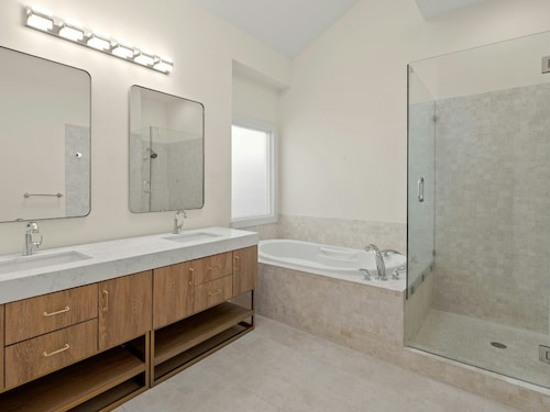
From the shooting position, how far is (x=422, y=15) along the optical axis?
9.61 feet

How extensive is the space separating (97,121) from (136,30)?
0.80m

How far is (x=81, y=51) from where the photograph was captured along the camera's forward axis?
1.86 meters

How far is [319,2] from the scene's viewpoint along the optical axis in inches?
122

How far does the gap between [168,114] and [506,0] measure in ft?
9.68

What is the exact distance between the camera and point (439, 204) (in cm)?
289

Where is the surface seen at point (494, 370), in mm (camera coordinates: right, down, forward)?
(1303, 986, 2003)

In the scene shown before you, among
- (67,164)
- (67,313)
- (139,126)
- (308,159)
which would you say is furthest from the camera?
(308,159)

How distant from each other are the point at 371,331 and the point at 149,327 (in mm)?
1562

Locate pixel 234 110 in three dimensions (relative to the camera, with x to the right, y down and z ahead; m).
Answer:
(-0.46, -1.07, 3.33)

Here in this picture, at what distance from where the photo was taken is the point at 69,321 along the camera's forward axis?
4.55 ft

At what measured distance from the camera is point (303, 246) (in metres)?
3.59

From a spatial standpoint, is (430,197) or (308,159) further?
(308,159)

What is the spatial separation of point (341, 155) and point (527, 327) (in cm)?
211

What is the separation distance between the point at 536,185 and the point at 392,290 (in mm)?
1412

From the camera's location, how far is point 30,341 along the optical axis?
1.26 metres

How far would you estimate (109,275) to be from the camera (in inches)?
60.5

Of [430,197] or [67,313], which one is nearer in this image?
[67,313]

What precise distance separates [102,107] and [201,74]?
1025 millimetres

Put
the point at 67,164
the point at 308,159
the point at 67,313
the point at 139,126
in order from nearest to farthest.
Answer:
the point at 67,313, the point at 67,164, the point at 139,126, the point at 308,159

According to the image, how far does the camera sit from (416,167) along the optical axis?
2.59m

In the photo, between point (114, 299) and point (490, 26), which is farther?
point (490, 26)

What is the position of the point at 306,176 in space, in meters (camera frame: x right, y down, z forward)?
(0.36, -0.37, 3.73)
